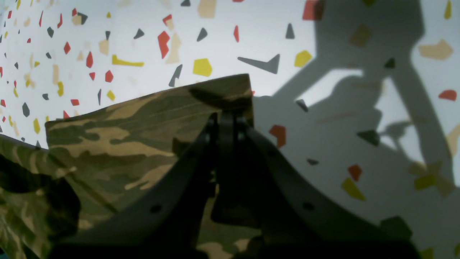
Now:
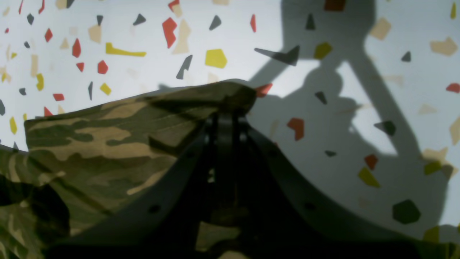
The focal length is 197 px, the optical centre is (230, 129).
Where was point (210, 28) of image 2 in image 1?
[197, 40]
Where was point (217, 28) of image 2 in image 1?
[204, 40]
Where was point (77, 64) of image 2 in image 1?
[90, 74]
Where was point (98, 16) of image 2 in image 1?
[106, 32]
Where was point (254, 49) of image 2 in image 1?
[237, 57]
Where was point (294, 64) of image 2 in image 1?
[275, 72]
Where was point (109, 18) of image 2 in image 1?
[115, 33]
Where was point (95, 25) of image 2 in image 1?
[104, 40]
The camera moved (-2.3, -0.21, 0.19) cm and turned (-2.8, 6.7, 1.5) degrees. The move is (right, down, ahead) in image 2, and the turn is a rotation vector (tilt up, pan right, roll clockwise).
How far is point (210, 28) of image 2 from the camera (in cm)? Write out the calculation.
Same point in image 1: (197, 40)
Lens distortion: small
With the camera's turn undone = (197, 40) rotated by (2.8, -6.7, -1.5) degrees = (169, 27)
Shift in x = 169 − 210 = -41 px
Pixels from centre = 169 − 230 = -61 px
Depth = (focal length × move right − pixels from centre × move ahead) ÷ shift = (197 × (-2.3) − (-61) × 0.19) ÷ (-41) = (-453.1 − (-11.59)) ÷ (-41) = -441.51 ÷ (-41) = 10.8 cm
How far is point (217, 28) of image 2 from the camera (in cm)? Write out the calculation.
Same point in image 1: (204, 40)
Lens distortion: small
With the camera's turn undone = (204, 40) rotated by (2.8, -6.7, -1.5) degrees = (177, 27)
Shift in x = 177 − 217 = -40 px
Pixels from centre = 177 − 230 = -53 px
Depth = (focal length × move right − pixels from centre × move ahead) ÷ shift = (197 × (-2.3) − (-53) × 0.19) ÷ (-40) = (-453.1 − (-10.07)) ÷ (-40) = -443.03 ÷ (-40) = 11.1 cm
